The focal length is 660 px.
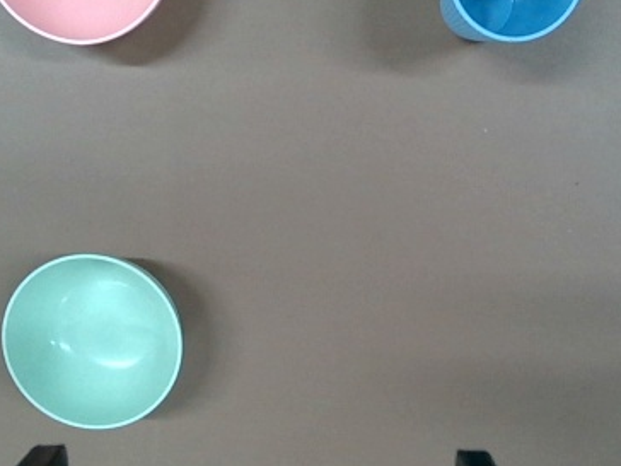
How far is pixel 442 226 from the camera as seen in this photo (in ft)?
1.72

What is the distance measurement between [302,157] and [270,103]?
0.05 m

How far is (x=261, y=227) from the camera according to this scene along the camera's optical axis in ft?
1.73

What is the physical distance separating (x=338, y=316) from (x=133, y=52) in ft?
0.86

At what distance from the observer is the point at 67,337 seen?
53.3 cm

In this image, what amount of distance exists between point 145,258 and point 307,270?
0.431 feet

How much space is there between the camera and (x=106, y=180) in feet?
1.72

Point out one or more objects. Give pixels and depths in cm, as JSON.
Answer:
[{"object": "green bowl", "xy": [92, 342], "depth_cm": 53.8}]

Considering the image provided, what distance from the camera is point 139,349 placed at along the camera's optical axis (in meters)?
0.54

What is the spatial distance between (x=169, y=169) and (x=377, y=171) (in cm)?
16.4

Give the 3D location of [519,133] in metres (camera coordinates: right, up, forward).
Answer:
(0.162, 0.077, 0.511)

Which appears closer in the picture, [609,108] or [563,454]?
[609,108]

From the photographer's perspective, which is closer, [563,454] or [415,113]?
[415,113]

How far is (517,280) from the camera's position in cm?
52.9

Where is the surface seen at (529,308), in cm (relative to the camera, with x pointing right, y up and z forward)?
(17.7, -6.1, 53.3)

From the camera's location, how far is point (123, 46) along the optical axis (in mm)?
507

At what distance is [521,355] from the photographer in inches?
21.23
